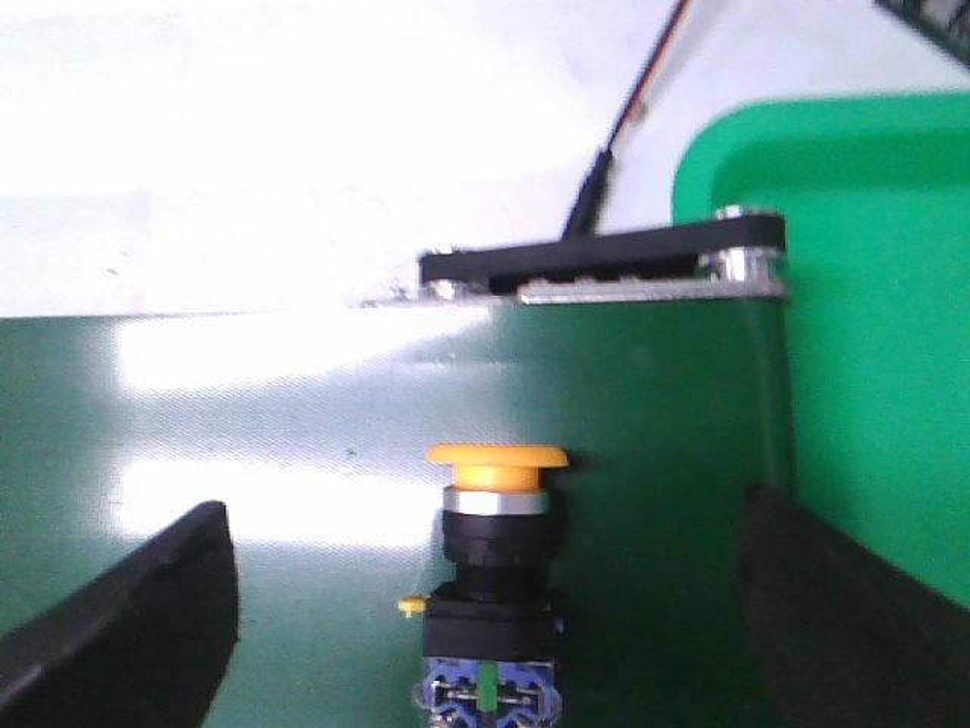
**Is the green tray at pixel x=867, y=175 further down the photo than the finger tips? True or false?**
false

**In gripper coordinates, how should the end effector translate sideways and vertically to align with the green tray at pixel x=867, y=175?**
139 mm to the right, then 32 mm up

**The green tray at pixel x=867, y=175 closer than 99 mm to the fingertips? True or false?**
false

